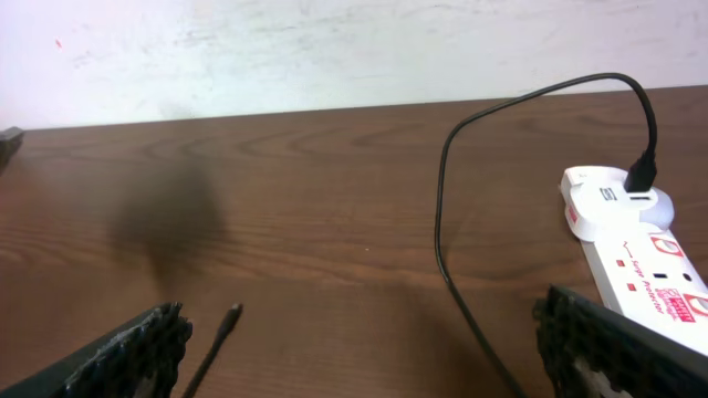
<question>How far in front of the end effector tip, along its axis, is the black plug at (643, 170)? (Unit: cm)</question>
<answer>Approx. 18.8 cm.</answer>
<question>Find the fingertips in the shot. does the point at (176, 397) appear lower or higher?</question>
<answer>The point at (176, 397) is lower in the shot.</answer>
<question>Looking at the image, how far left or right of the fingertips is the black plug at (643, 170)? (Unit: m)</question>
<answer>It's 0.224 m to the right.</answer>
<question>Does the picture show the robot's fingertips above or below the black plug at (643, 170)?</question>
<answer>The robot's fingertips appear below the black plug at (643, 170) in the picture.</answer>
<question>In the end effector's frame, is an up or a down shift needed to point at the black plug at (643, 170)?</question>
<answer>Move the gripper down.</answer>
